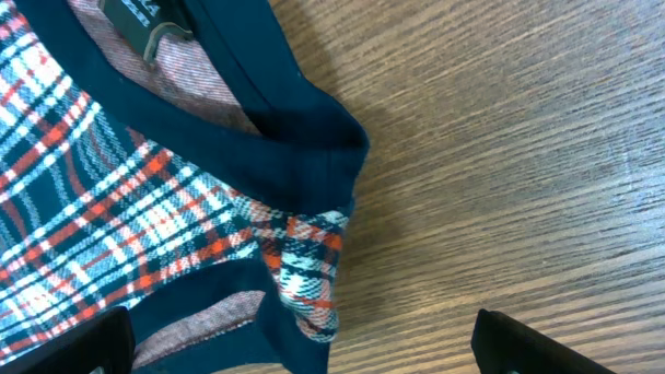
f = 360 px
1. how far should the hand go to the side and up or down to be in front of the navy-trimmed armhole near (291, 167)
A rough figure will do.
6 millimeters to the left / 36 millimeters up
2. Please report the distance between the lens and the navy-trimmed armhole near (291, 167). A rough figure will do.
approx. 101 millimeters
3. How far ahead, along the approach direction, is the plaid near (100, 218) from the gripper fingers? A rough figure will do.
approx. 61 millimeters
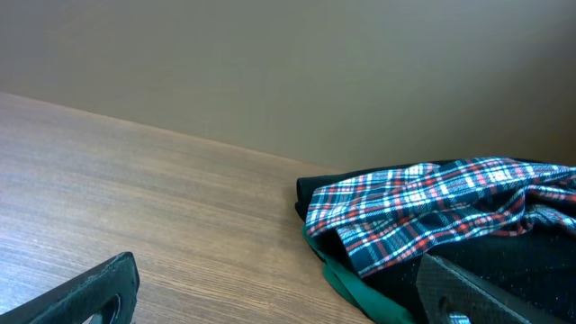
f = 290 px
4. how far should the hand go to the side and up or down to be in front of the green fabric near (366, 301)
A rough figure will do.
85 millimeters to the right / 190 millimeters down
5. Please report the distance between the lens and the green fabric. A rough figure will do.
approx. 304 millimeters
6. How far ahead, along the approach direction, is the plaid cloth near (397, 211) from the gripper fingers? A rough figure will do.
approx. 197 millimeters
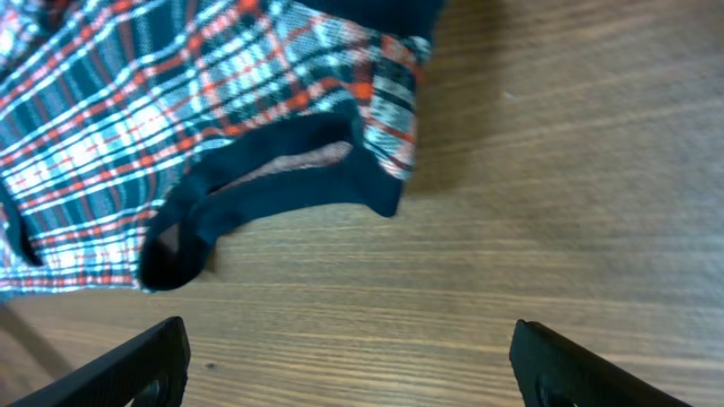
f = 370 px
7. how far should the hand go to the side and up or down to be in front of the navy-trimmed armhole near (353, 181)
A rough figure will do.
2 millimeters to the left / 15 millimeters up
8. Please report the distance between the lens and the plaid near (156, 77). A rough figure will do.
approx. 176 millimeters
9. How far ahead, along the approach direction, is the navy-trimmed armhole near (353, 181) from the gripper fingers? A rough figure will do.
approx. 73 millimeters
